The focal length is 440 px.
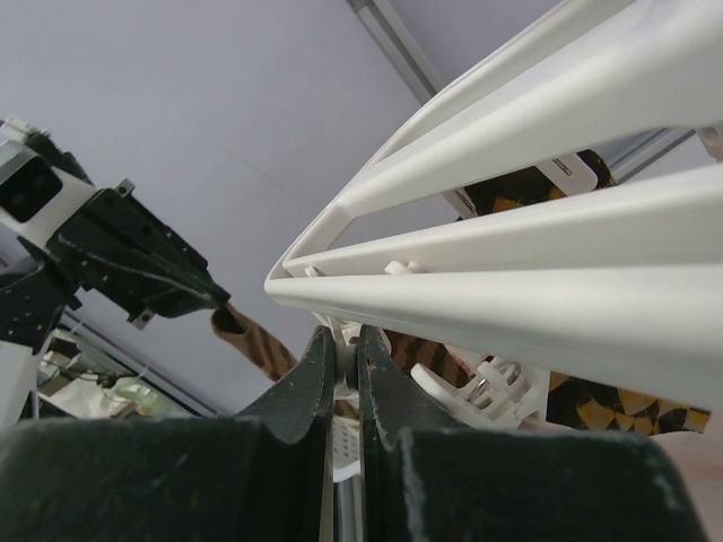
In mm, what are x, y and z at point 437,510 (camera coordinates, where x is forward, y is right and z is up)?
(29, 5, -16)

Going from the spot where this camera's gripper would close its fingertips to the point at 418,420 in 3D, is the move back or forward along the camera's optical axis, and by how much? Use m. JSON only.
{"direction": "back", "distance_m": 0.077}

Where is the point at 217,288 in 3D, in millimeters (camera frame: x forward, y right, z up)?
(317, -106, -9)

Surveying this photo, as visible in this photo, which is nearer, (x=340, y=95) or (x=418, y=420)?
(x=418, y=420)

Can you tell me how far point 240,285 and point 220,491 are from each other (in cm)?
75.6

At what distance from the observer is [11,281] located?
36.4cm

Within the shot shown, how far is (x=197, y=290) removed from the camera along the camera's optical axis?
0.316 metres

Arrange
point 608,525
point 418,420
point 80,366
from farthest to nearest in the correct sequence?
point 80,366 > point 418,420 > point 608,525

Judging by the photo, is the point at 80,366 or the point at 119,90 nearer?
the point at 119,90

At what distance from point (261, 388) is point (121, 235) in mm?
634

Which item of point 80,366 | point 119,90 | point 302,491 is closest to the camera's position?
point 302,491

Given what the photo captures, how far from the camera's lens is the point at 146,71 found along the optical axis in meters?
0.566

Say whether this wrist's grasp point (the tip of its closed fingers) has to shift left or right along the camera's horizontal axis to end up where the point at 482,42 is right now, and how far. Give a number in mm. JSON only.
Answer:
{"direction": "right", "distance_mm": 167}

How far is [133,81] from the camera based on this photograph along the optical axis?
1.874 feet

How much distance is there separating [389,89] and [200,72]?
25.6 centimetres

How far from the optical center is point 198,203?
2.195 feet

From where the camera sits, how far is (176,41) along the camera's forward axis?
1.813ft

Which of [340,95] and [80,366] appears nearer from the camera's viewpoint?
[340,95]

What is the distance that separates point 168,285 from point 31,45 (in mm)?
450

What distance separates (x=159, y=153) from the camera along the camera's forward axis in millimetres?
622

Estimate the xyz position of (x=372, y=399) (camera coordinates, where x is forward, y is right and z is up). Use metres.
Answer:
(0.084, 0.002, -0.024)

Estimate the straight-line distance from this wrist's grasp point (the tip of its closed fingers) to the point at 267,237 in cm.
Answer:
59.0

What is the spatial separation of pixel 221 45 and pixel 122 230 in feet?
1.175

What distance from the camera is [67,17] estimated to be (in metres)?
0.526

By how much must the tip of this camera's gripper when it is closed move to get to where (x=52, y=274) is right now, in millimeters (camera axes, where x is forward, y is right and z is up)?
(226, -269, 22)

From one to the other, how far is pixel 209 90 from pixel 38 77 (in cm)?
21.7

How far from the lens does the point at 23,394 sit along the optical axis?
41.2 centimetres
